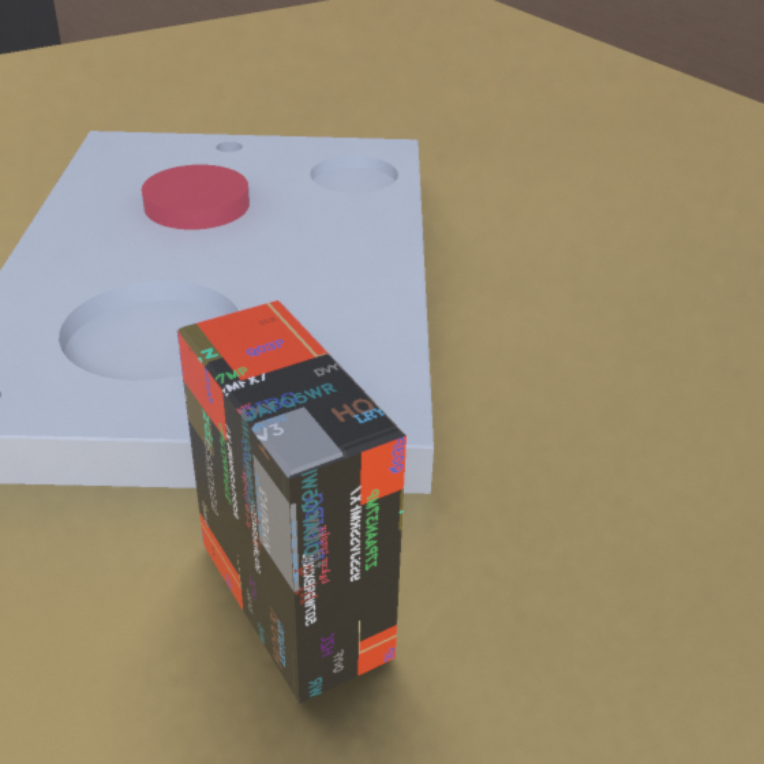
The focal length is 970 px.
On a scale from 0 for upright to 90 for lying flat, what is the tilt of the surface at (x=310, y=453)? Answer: about 90 degrees
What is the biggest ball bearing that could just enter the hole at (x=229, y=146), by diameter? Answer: about 9 millimetres
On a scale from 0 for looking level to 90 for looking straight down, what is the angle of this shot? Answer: about 37 degrees
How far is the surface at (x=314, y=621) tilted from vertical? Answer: about 0 degrees
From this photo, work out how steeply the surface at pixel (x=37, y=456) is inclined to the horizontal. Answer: about 90 degrees
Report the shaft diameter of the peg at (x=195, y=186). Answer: about 32 millimetres
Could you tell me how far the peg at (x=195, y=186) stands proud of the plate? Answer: about 6 millimetres
